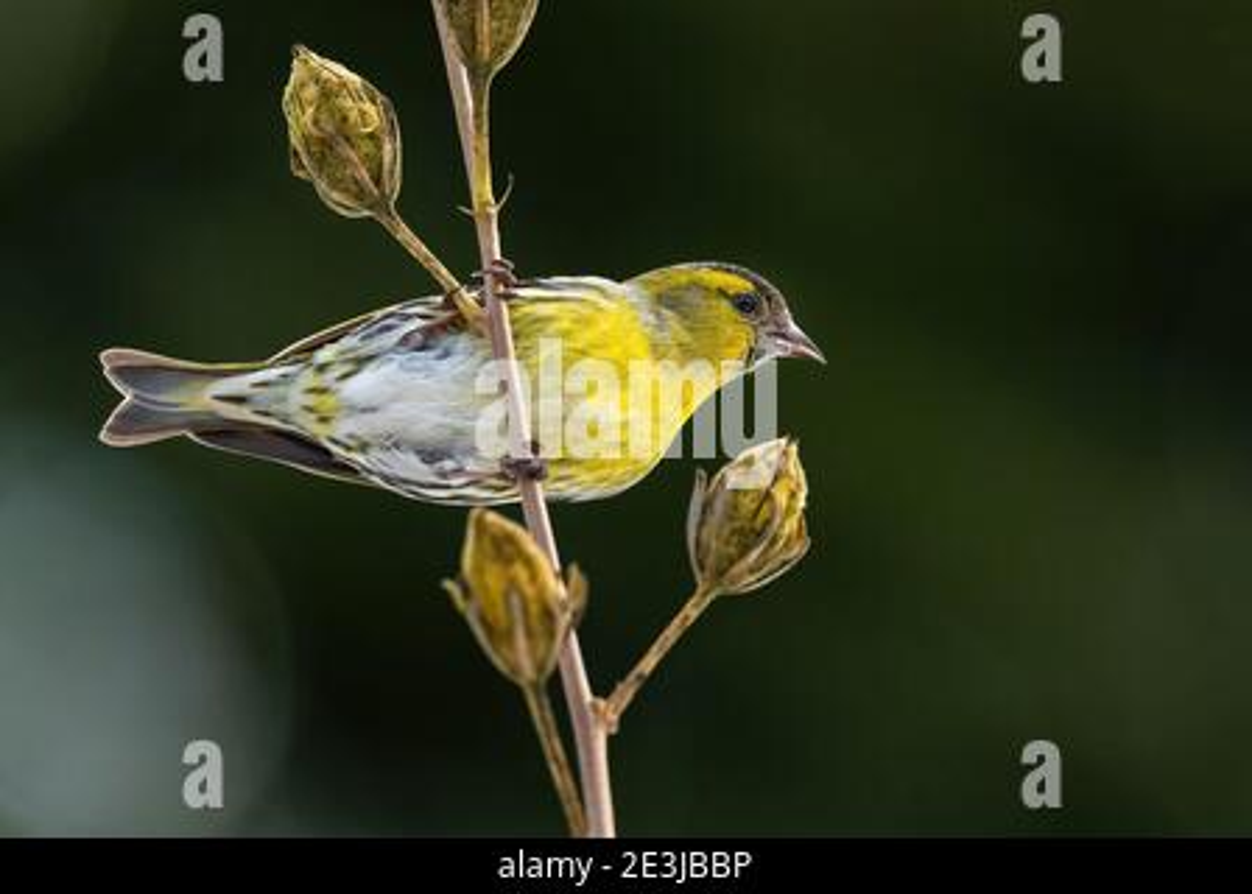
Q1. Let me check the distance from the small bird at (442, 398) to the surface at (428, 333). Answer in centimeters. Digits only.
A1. 2.2

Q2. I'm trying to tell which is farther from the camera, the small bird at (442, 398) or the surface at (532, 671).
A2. small bird at (442, 398)

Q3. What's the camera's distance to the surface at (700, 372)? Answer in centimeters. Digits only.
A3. 54.2

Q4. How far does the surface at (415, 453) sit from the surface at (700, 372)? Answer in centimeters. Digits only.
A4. 8.0

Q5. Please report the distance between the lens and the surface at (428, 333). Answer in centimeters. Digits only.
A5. 50.4

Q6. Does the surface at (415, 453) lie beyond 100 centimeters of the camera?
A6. no

